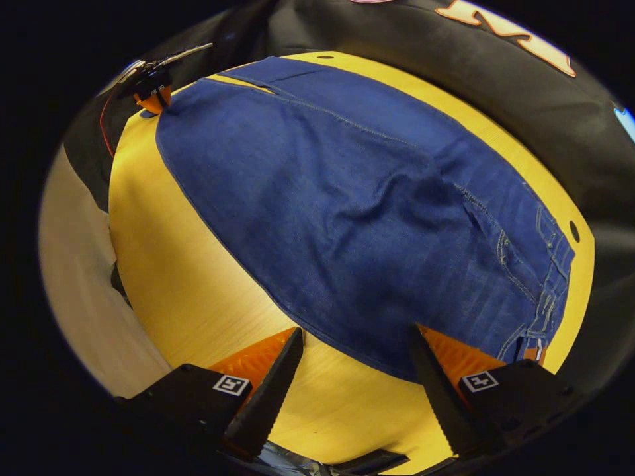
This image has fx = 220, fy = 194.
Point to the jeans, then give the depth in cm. x=355, y=198, 17.3 centimeters
